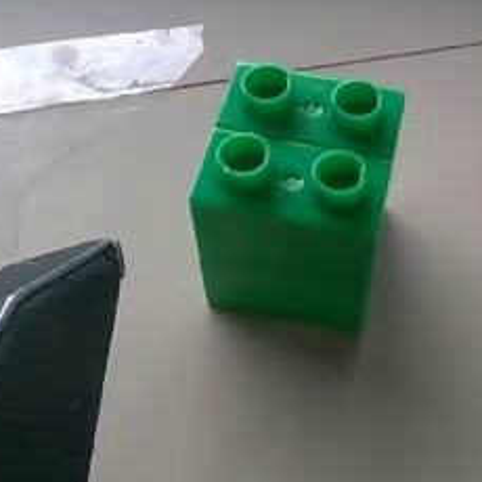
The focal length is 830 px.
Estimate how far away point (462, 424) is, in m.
0.141
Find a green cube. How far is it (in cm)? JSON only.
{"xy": [296, 195], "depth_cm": 12.4}
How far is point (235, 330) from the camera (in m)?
0.150
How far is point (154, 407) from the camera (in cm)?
14.0
